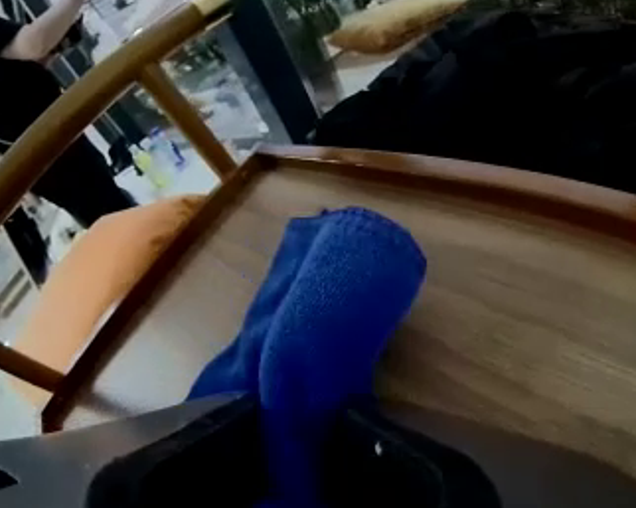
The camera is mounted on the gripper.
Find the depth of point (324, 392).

About 8.6 centimeters.

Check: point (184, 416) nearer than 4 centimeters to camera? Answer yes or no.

No.

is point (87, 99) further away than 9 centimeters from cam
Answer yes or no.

Yes.

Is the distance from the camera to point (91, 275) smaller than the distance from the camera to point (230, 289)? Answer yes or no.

No.

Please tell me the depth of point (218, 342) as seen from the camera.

About 15.1 centimeters.

